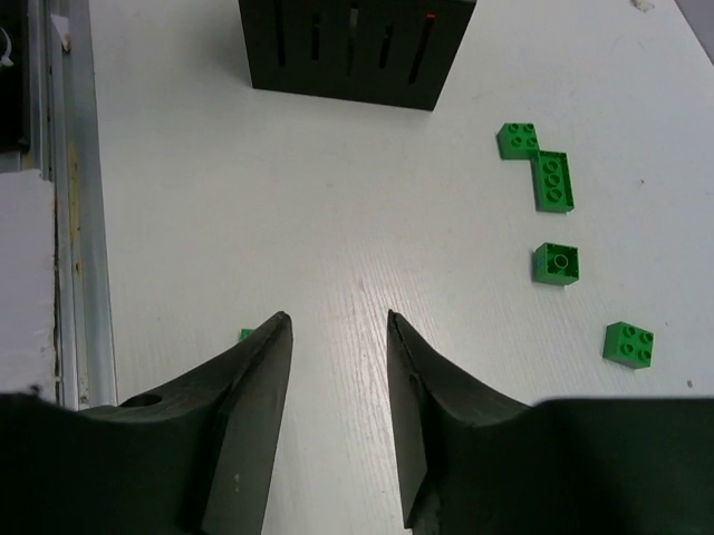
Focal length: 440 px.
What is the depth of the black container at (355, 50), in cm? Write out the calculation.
Physical span ≈ 19.0 cm
Edge pixels: (247, 55), (454, 55)
Span in the image = 454 - 247 = 207 px
Distance from the camera = focal length × physical span / span in the image = 440 × 19.0 / 207 = 40.4 cm
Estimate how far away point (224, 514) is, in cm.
7.8
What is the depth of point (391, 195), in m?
0.421
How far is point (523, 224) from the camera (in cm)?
42.6
